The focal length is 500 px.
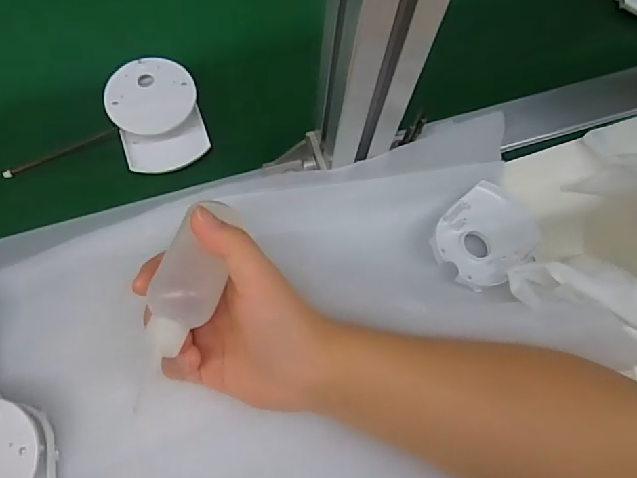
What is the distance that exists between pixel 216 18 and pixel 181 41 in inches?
2.77

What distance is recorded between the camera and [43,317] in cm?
32.3

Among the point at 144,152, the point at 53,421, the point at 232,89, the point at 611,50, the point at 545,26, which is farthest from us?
the point at 232,89

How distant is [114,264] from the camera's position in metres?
0.331

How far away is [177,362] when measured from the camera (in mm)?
278

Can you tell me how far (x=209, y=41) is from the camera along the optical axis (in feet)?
2.426

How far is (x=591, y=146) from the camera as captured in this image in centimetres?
39.2

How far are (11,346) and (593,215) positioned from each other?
0.407m

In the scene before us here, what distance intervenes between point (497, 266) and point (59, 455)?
11.81 inches

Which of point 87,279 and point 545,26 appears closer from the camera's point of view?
point 87,279

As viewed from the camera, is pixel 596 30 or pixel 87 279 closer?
pixel 87 279

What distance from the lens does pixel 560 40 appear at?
0.551 metres

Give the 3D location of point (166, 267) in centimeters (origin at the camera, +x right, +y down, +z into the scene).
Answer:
(-8.1, 1.4, 26.5)

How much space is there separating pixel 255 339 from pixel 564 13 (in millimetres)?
498

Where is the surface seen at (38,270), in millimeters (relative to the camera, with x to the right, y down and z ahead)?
(-184, 20, 327)

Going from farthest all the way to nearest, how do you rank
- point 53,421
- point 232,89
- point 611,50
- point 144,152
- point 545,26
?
1. point 232,89
2. point 545,26
3. point 611,50
4. point 144,152
5. point 53,421

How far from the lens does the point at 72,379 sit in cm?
32.0

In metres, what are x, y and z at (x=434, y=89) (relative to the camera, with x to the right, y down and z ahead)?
(0.169, -0.220, 0.725)

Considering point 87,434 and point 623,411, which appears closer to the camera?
point 623,411

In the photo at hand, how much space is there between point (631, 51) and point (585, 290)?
312 mm

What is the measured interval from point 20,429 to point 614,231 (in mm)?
392

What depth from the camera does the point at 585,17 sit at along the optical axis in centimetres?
51.5

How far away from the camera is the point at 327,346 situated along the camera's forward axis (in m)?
0.281
